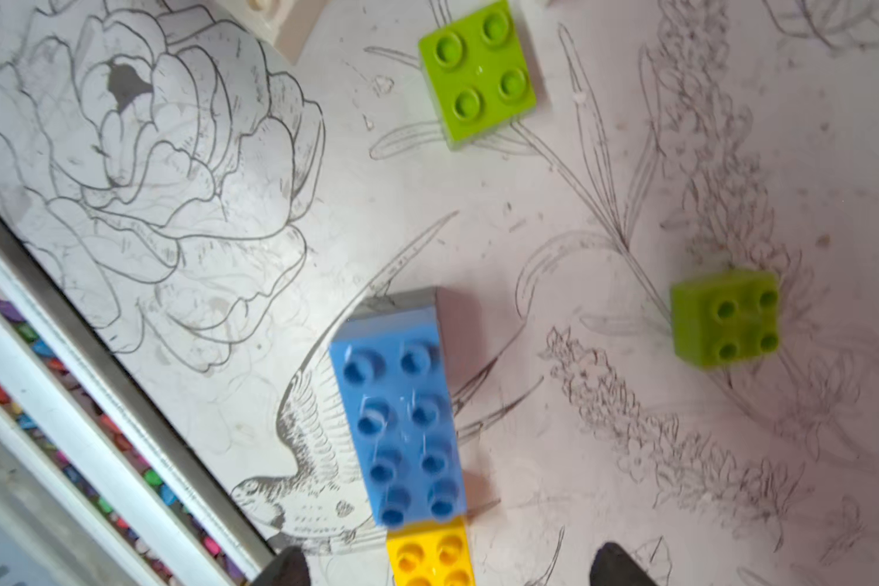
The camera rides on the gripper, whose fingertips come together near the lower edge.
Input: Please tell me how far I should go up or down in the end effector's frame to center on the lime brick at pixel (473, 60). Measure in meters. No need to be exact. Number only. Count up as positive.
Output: 0.11
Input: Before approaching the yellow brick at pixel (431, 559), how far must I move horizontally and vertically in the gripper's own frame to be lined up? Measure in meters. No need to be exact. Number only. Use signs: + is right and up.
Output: (-0.01, -0.05)
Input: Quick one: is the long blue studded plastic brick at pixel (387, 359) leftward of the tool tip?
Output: Yes
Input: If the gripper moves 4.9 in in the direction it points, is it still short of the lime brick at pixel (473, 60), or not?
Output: No
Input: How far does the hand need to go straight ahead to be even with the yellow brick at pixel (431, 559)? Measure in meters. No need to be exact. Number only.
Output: 0.04
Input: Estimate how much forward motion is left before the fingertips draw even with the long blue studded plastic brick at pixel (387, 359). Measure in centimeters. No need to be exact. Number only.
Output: 4
